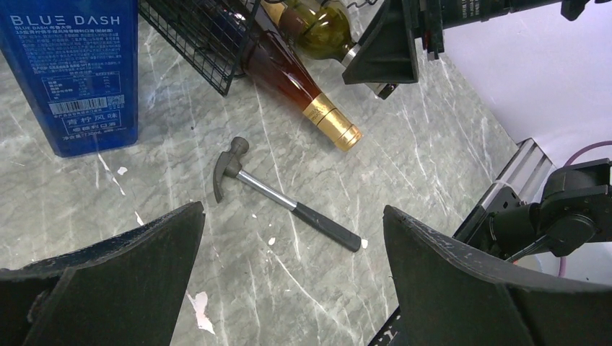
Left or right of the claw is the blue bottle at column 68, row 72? left
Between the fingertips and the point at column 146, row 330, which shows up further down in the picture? the point at column 146, row 330
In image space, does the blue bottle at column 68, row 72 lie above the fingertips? yes
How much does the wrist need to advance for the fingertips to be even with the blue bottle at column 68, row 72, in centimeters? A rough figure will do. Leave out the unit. 7
